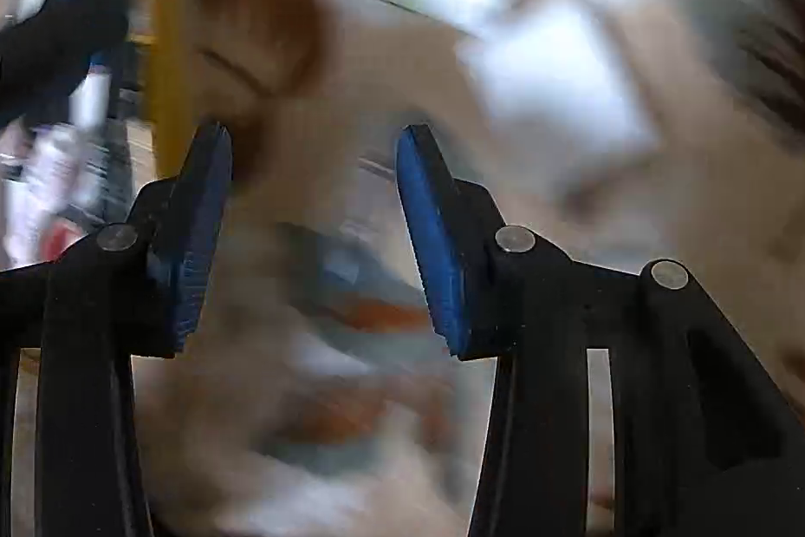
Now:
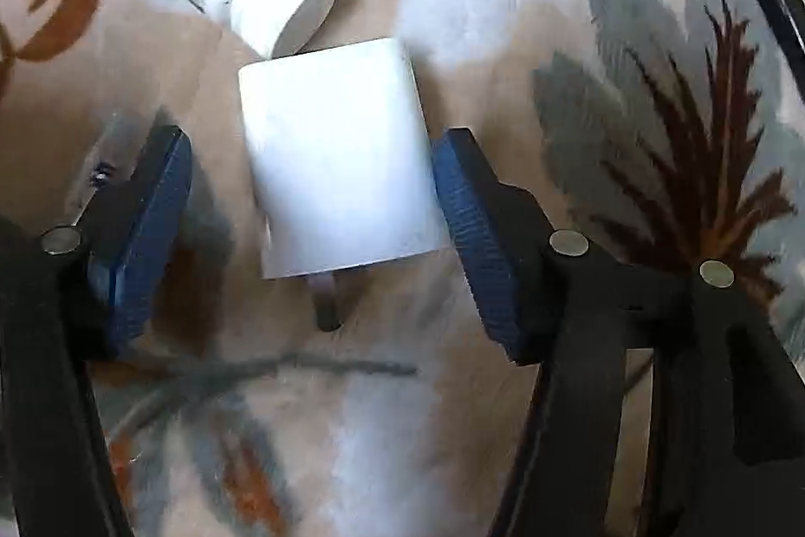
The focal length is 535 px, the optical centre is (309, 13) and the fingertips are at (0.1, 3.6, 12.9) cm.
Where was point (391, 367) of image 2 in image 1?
[636, 249]
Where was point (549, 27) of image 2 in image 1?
out of view
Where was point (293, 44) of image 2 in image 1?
[502, 22]
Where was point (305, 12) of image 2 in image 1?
out of view
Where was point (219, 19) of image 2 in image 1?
[438, 19]
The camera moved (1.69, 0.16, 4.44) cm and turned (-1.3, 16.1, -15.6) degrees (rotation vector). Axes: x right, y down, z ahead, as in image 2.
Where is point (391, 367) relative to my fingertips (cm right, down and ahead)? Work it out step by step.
Match in image 1: (636, 249)
Lens distortion: too large to triangulate
Depth: about 11.8 cm
Right of the camera: about 2.2 cm
Down from the camera: about 9.4 cm
From the fingertips = (right, down, depth) - fingertips = (2.2, 9.4, 11.8) - (0.1, 3.6, 12.9) = (2.1, 5.8, -1.1) cm
Between the fingers? no
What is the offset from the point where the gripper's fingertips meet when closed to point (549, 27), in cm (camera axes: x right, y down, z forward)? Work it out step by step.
Match in image 1: out of view, so can't triangulate
Depth: about 15.2 cm
Right of the camera: about 7.4 cm
Down from the camera: about 0.4 cm
From the fingertips = (right, down, depth) - fingertips = (7.4, 0.4, 15.2) - (0.1, 3.6, 12.9) = (7.3, -3.2, 2.3) cm
Between the fingers? no
